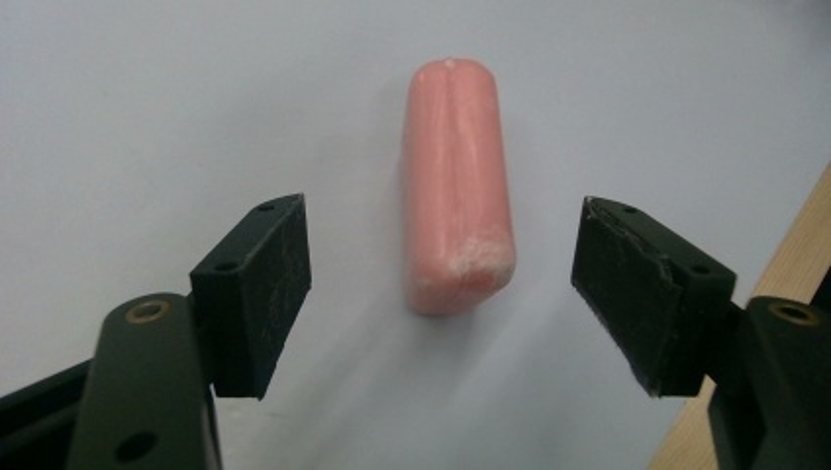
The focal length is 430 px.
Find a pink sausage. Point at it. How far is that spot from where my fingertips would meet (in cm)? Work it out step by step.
Where the fingertips would meet: at (434, 216), depth ≈ 10.8 cm
Pink sausage: at (457, 232), depth ≈ 11.9 cm
Ahead = object depth - fingertip depth = 11.9 - 10.8 = 1.1 cm
Right of the fingertips ≈ 0.7 cm
Down from the fingertips ≈ 0.4 cm
Total distance = √(ahead² + right² + down²) = √(1.1² + 0.7² + 0.4²) = 1.4 cm
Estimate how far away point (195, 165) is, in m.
0.177
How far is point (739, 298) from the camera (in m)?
0.177
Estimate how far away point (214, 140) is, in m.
0.182
